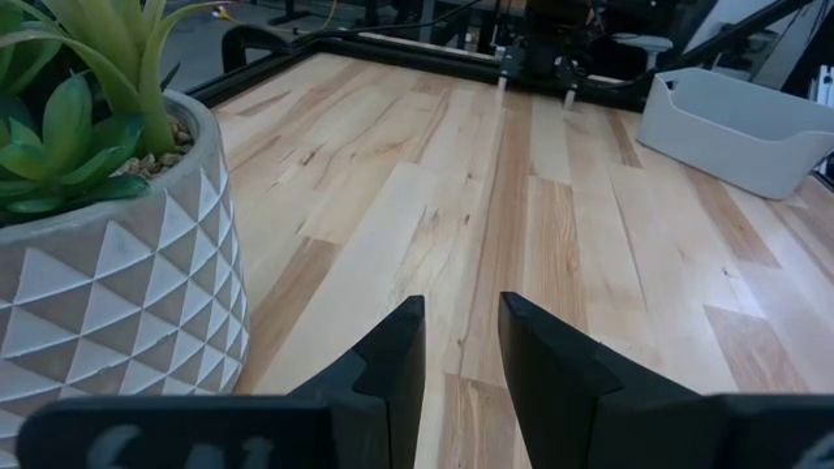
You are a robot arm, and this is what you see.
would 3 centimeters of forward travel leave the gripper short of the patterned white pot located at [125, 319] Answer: no
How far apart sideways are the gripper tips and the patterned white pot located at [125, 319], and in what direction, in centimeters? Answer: 10.3 centimeters to the left
